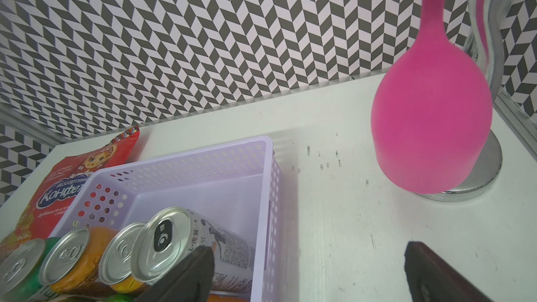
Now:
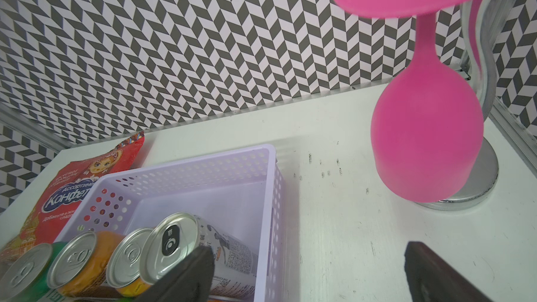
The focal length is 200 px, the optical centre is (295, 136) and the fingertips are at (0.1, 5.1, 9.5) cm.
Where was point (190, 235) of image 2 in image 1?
[182, 230]
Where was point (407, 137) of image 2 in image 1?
[410, 124]
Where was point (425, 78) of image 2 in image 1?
[430, 58]
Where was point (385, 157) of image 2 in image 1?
[386, 146]
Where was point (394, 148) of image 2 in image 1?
[396, 136]
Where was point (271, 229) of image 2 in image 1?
[269, 222]
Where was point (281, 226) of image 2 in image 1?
[279, 219]
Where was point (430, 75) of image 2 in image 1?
[435, 54]
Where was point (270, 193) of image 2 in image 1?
[267, 186]
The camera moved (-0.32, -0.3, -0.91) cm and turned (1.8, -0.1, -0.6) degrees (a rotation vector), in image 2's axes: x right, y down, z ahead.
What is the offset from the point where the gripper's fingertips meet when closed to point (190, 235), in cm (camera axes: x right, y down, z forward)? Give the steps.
Match in image 1: (182, 230)
Lens distortion: small
Without the rotation = (182, 230) rotated by (-1.8, 0.1, 0.6) degrees = (180, 236)
Shift in x = 180 - 190 = -10 px
Pixels from centre = 180 - 295 = -115 px
Depth = (focal length * move right - pixels from centre * move ahead) / shift = (200 * (-0.32) - (-115) * (-0.91)) / (-10) = (-64 - 104.65) / (-10) = -168.65 / (-10) = 16.9 cm
Right of the camera ≈ -9.0 cm
Down from the camera ≈ 7.9 cm
Offset = (right, down, depth) - fingertips = (-9.0, 7.9, 16.9) - (0.1, 5.1, 9.5) = (-9.1, 2.8, 7.4) cm
Would the fingertips close on that exact spot? no
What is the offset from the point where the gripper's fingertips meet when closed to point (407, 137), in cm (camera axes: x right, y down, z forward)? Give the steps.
Match in image 1: (410, 124)
Lens distortion: small
Without the rotation = (410, 124) rotated by (-1.8, 0.1, 0.6) degrees = (410, 131)
Shift in y = 131 - 137 = -6 px, too small to triangulate
Estimated depth ≈ 13.4 cm
Right of the camera = (x - centre x) * depth / focal length = (407 - 295) * 13.4 / 200 = 7.5 cm
Down from the camera = (y - centre y) * depth / focal length = (137 - 136) * 13.4 / 200 = 0.1 cm
Offset = (right, down, depth) - fingertips = (7.5, 0.1, 13.4) - (0.1, 5.1, 9.5) = (7.4, -5.0, 3.9) cm
Would the fingertips close on that exact spot? no
